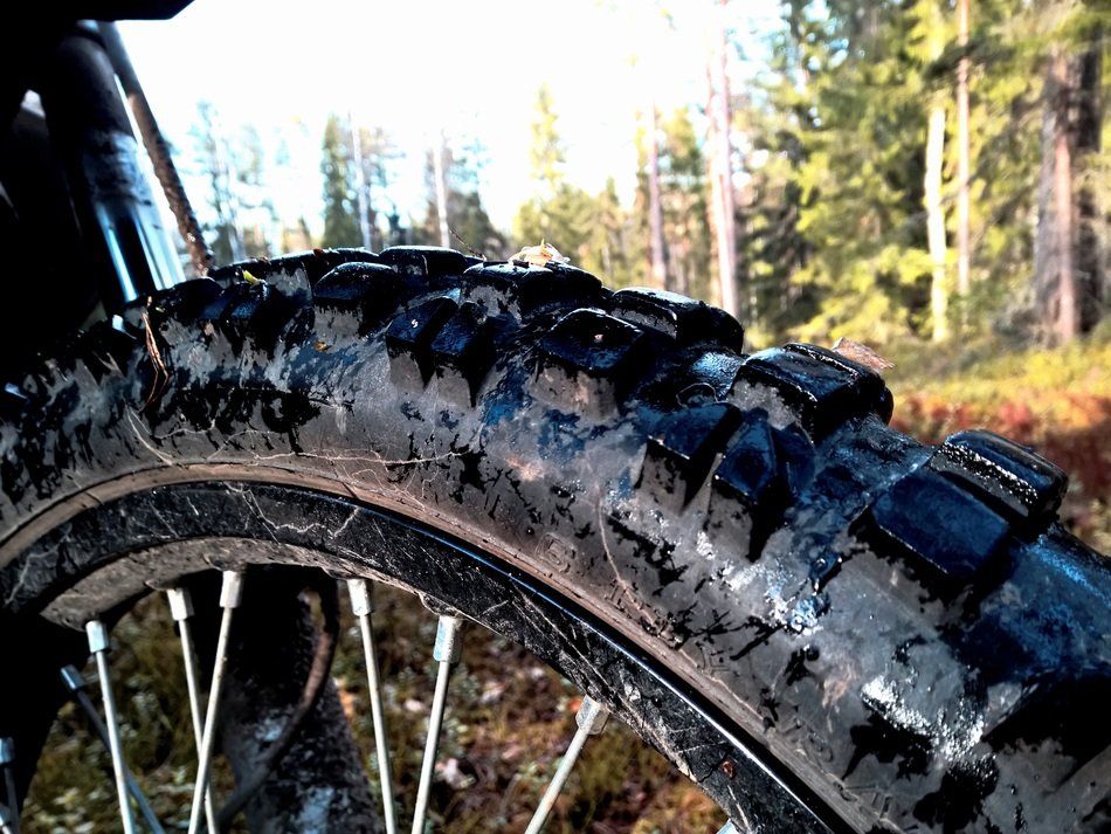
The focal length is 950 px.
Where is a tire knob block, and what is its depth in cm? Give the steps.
Position in the image: (1002, 474)
Opposite edges: (940, 446), (1060, 501)
Apparent span = √((1060 - 940)² + (501 - 446)²) = 132 px
Actual span ≈ 2.8 cm
Depth = focal length × actual span / apparent span = 950 × 2.8 / 132 = 20.2 cm
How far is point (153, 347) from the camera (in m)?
0.23
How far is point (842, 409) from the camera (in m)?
0.21
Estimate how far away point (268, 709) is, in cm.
28.2
